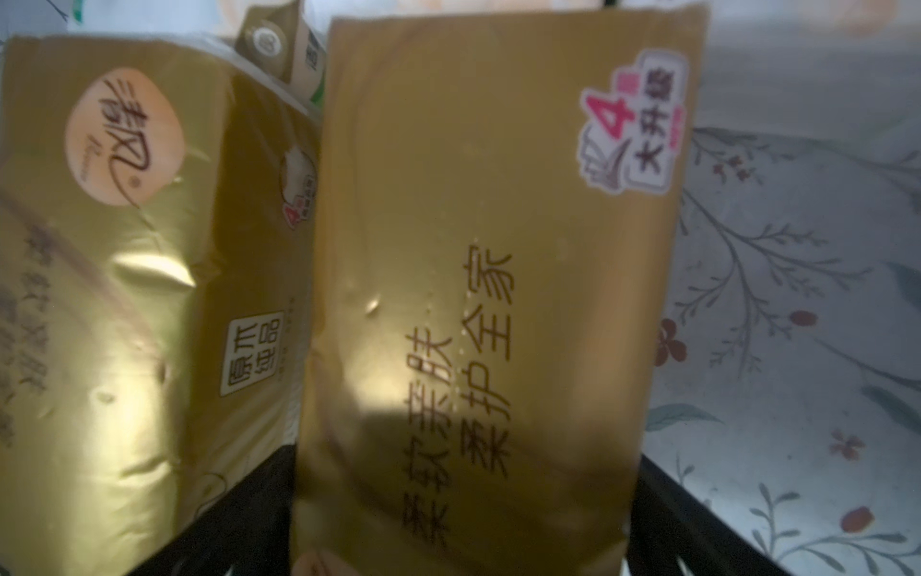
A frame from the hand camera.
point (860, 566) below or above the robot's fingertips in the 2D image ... Below
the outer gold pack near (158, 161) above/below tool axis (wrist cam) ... Up 3.0 in
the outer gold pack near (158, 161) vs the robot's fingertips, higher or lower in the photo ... Higher
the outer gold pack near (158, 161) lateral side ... Left
